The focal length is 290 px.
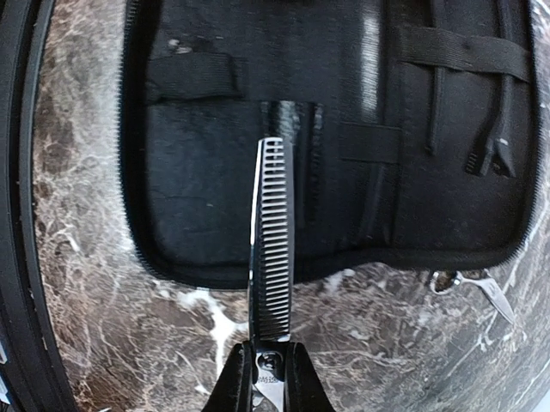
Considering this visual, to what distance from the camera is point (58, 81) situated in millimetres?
110

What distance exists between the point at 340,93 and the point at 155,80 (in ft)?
0.259

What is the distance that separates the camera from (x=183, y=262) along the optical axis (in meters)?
0.135

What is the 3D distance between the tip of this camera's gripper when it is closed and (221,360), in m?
0.084

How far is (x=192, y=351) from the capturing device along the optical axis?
0.157 metres

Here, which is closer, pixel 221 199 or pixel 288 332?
pixel 288 332

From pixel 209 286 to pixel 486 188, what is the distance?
0.152 metres

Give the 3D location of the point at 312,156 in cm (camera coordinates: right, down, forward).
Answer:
(2.0, -2.2, 12.6)

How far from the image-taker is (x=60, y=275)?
13.6 centimetres

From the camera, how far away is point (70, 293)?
0.457 ft

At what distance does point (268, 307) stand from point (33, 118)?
5.68 inches

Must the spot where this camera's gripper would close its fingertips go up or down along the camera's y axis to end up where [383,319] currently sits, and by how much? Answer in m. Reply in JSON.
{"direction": "down", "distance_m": 0.019}

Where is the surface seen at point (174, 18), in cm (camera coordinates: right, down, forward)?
(-4.0, -8.0, 10.4)

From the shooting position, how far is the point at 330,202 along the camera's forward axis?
0.134m

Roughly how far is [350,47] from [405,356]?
0.663 ft

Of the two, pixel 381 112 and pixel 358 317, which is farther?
pixel 358 317

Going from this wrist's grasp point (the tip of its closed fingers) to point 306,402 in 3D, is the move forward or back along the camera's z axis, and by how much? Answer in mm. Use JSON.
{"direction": "back", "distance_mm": 34}

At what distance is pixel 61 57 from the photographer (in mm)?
107

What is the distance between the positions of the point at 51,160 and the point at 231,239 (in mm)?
101

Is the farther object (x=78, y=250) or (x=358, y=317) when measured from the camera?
(x=358, y=317)

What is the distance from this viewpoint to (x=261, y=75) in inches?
4.56

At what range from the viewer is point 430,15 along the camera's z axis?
10.2 centimetres

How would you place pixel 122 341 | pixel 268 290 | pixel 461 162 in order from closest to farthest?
pixel 268 290 < pixel 461 162 < pixel 122 341

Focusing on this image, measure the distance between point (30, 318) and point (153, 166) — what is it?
0.142 meters

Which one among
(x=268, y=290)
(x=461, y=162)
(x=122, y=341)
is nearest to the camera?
(x=268, y=290)

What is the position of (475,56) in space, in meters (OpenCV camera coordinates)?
(0.099, -0.071, 0.103)

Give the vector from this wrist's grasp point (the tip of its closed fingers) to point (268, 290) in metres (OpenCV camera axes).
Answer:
(0.000, -0.028, -0.011)
